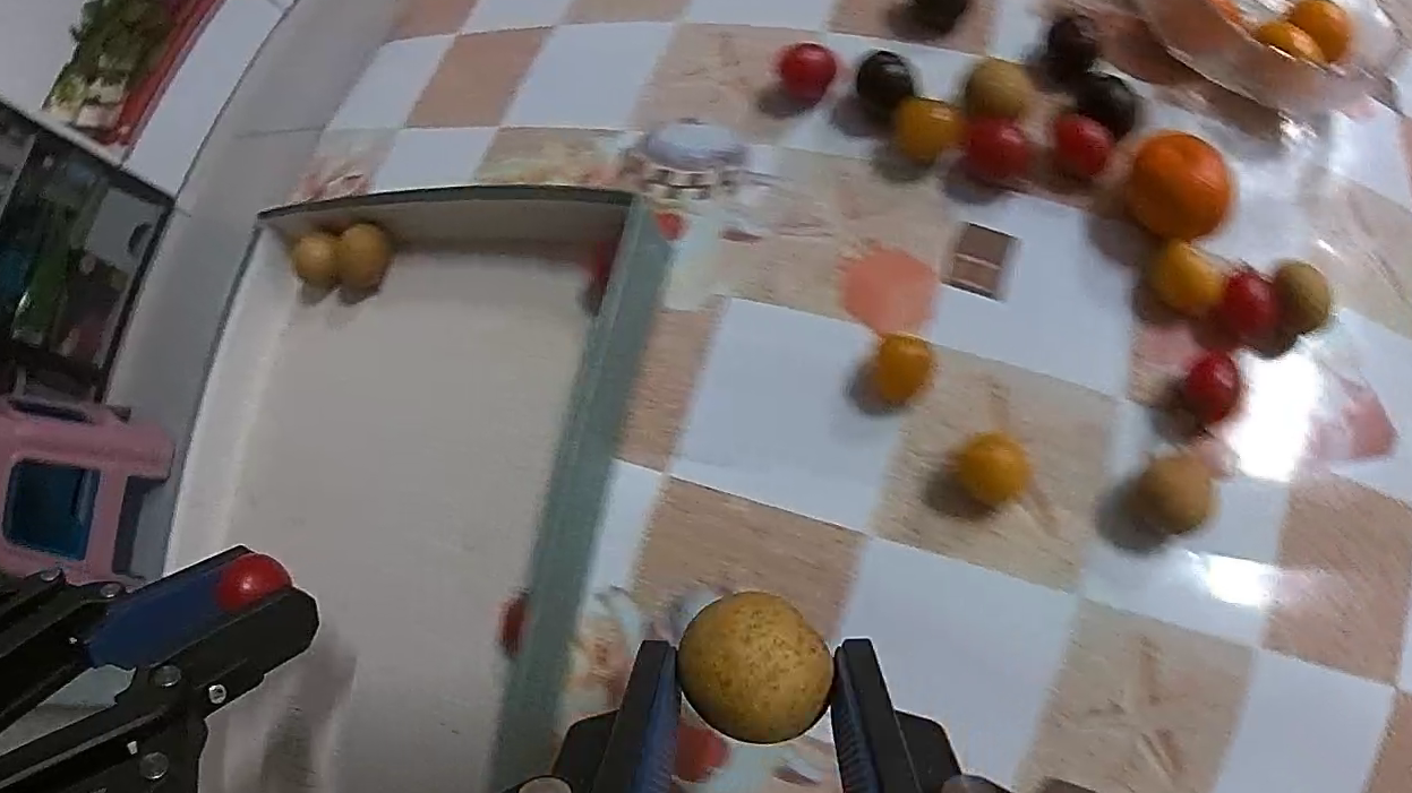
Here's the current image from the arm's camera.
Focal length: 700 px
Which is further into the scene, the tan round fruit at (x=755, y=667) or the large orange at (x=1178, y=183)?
The large orange is farther.

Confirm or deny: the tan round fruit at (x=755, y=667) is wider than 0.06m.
No

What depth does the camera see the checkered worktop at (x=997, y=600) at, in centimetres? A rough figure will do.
I'd estimate 19cm.

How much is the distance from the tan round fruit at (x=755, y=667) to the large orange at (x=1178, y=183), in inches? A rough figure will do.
It's about 7in.

